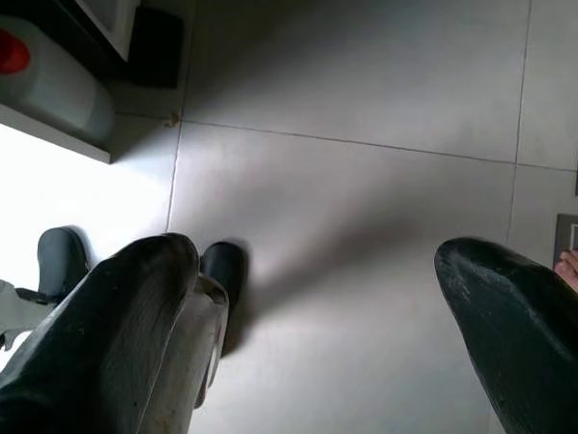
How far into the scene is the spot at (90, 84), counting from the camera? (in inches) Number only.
21
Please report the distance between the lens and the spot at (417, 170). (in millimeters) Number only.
684
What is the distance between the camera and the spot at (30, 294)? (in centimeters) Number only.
56
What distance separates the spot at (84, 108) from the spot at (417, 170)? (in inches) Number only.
21
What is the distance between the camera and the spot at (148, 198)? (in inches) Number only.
26
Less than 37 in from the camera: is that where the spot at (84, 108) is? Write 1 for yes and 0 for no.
1
